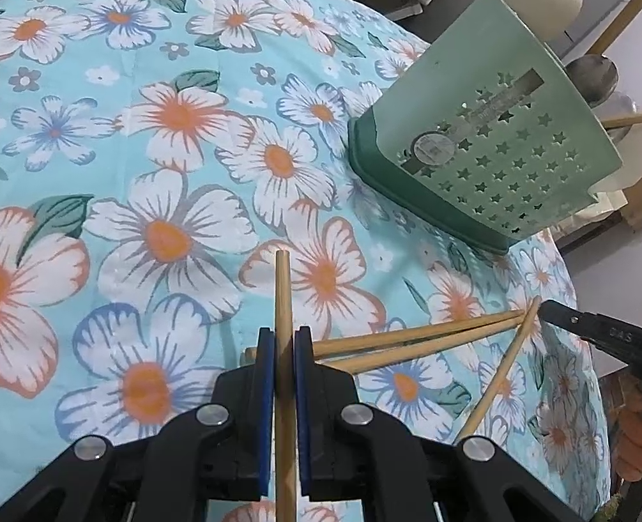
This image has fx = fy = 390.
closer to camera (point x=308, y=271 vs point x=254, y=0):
Point x=308, y=271
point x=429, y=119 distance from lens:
21.5 cm
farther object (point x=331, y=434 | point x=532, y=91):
Point x=532, y=91
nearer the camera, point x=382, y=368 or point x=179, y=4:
Point x=382, y=368
